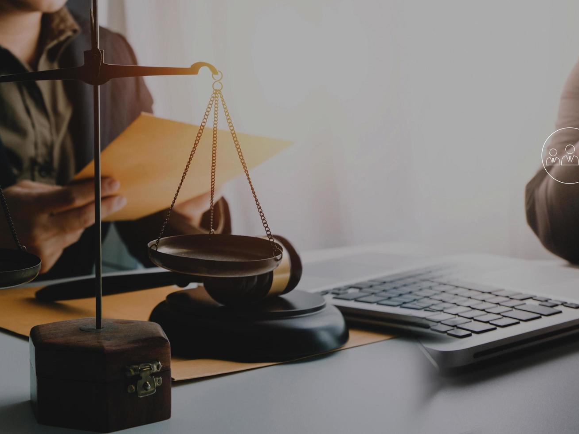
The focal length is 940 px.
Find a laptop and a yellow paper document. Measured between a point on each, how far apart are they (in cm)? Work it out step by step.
Laptop: pixel (477, 301), depth: about 60.4 cm
Yellow paper document: pixel (166, 161), depth: about 65.0 cm
Difference across the image: about 22.9 cm
Depth difference = 65.0 - 60.4 = 4.6 cm
Distance = sqrt(difference across the image^2 + depth difference^2) = sqrt(22.9^2 + 4.6^2) = 23.4 cm
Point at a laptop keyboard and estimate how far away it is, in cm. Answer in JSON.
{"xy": [450, 300], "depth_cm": 60.4}
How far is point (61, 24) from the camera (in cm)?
92.5
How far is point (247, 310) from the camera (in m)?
0.55
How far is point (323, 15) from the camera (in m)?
0.93
